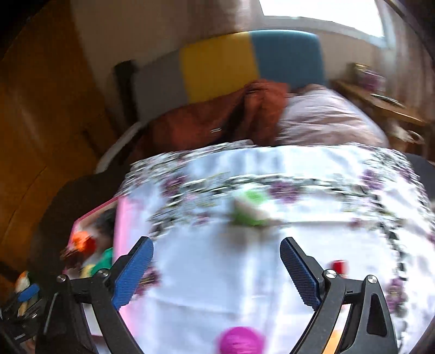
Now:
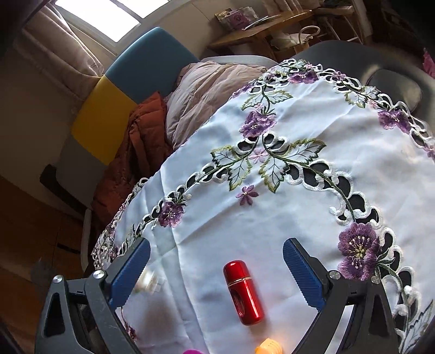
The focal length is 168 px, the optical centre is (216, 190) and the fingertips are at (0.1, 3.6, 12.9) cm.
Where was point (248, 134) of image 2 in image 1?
[363, 183]
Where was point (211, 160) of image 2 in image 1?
[333, 178]
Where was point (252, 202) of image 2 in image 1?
[355, 228]
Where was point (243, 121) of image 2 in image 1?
[362, 172]
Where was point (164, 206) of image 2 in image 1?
[279, 182]
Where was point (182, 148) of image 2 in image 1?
[308, 150]
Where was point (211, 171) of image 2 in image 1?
[333, 187]
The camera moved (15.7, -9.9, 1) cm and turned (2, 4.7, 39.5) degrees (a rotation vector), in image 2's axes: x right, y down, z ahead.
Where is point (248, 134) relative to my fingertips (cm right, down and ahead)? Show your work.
Same point in image 1: (363, 183)
Lens distortion: too large to triangulate
Estimated depth ≈ 25.1 cm
Right of the camera ≈ 5.0 cm
Down from the camera ≈ -8.9 cm
Offset = (right, down, depth) - fingertips = (5.0, -8.9, 25.1) - (0.1, 3.6, 12.9) = (4.9, -12.5, 12.2) cm
Would the fingertips close on that exact spot? no
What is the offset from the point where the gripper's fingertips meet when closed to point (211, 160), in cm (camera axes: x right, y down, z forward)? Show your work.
Same point in image 1: (333, 178)
Lens distortion: too large to triangulate
Estimated depth ≈ 28.0 cm
Right of the camera = (x - centre x) * depth / focal length = (211 - 216) * 28.0 / 168 = -0.8 cm
Down from the camera = (y - centre y) * depth / focal length = (160 - 190) * 28.0 / 168 = -5.0 cm
Offset = (right, down, depth) - fingertips = (-0.8, -5.0, 28.0) - (0.1, 3.6, 12.9) = (-0.9, -8.6, 15.1) cm
Would the fingertips close on that exact spot? no
